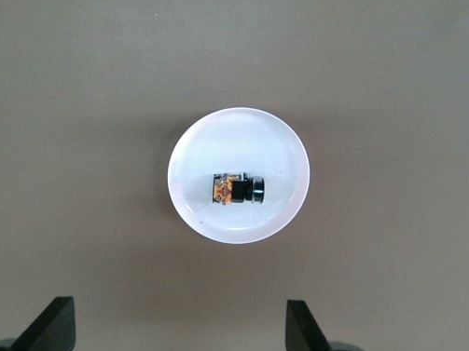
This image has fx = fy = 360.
Question: How far ahead along the tool axis is the switch at (234, 189) from the TCP in cm? Leave out the unit.
Answer: 30.3

Question: How much up-down offset separates the switch at (234, 189) from the TCP's approach line in the tool frame in cm?
Answer: up by 0.9

Question: The gripper must shift which way to line up with the switch at (234, 189), left or right?
Answer: right

